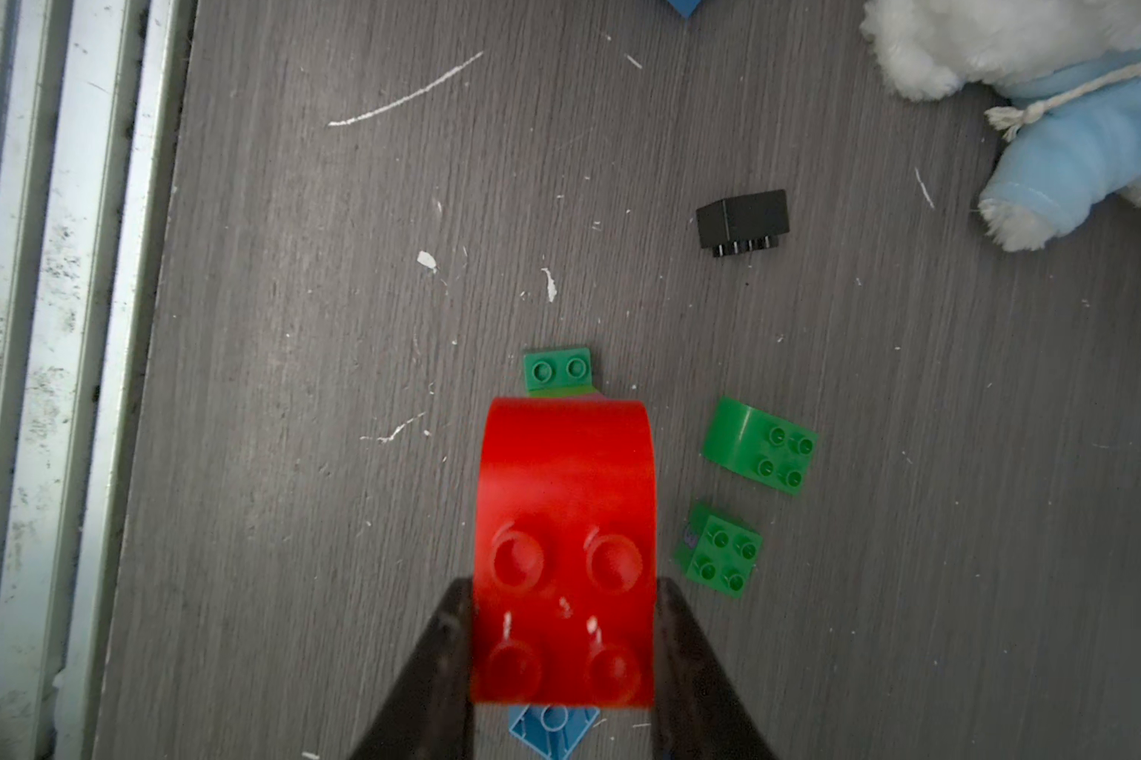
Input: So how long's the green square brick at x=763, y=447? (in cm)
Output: 5.1
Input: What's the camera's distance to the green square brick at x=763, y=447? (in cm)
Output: 24.9
